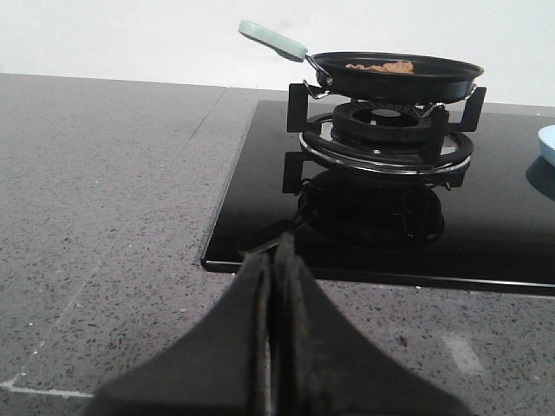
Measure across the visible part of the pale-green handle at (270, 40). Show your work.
Physical span ≈ 6.3 cm
Edges: (239, 25), (306, 57)
Span in the image = √((306 - 239)² + (57 - 25)²) = 74 px
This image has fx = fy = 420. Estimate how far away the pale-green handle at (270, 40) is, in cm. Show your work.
Distance = focal length · physical span / span in the image = 420 · 6.3 / 74 = 35.8 cm
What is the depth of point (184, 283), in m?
0.238
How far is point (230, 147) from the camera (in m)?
0.445
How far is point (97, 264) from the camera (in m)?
0.250
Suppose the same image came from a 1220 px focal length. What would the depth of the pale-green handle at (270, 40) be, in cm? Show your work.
Distance = focal length · physical span / span in the image = 1220 · 6.3 / 74 = 103.9 cm
